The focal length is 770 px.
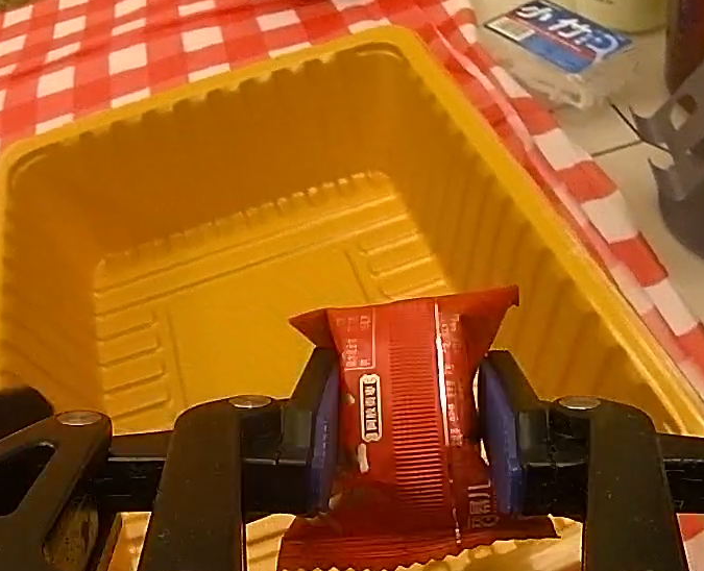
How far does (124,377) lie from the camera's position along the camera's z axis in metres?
0.324

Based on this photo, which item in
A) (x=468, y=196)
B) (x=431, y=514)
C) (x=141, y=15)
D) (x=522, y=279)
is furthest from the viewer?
(x=141, y=15)

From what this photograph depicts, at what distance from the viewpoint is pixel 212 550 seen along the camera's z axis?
0.069 metres

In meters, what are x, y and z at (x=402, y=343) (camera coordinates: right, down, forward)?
(0.008, 0.010, 0.131)

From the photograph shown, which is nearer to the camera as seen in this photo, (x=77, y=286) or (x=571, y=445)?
(x=571, y=445)

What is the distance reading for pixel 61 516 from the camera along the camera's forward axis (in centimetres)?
7.4

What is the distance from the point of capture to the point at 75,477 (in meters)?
0.082

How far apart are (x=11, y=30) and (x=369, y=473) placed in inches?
24.07

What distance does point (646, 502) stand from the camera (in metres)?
0.074

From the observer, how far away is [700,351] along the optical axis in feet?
0.923

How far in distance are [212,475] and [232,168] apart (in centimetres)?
30.0

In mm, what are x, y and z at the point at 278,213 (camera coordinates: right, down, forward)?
(-36, -35, 379)

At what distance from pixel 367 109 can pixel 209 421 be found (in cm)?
29.5

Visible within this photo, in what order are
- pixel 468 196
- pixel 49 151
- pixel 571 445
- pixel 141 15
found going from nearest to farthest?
1. pixel 571 445
2. pixel 468 196
3. pixel 49 151
4. pixel 141 15

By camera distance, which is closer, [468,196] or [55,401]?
[55,401]

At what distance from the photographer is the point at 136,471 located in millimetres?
92

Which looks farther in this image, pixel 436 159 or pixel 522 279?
pixel 436 159

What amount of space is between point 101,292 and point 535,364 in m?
0.206

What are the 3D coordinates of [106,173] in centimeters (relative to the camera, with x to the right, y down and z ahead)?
(-11.7, -5.1, 35.5)

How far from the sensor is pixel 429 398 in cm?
12.4

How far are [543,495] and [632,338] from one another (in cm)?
13.6

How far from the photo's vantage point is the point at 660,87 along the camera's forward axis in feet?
1.325

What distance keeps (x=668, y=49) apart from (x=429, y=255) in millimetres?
189
